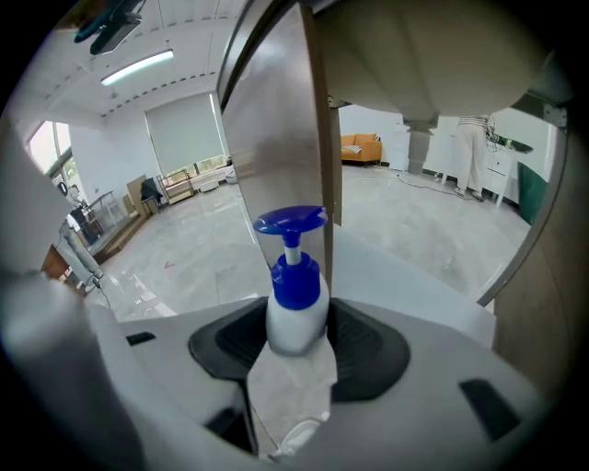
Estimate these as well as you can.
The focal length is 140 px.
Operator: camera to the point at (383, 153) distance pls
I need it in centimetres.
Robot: 250.9 centimetres
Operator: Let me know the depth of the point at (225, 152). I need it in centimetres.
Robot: 327.2 centimetres
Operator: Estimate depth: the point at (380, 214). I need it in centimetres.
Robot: 101.4 centimetres
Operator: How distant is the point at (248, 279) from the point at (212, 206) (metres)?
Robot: 1.668 metres
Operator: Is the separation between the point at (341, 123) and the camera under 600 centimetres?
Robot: yes
